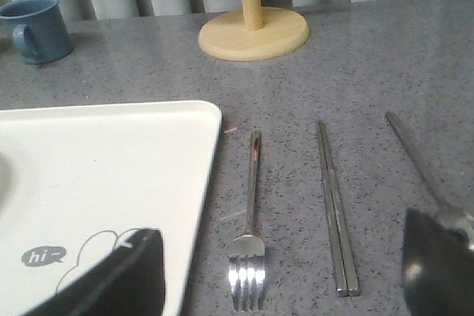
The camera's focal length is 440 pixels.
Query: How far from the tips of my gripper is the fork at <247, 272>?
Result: Approximately 0.186 metres.
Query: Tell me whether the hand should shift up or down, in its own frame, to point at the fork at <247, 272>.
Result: Down.
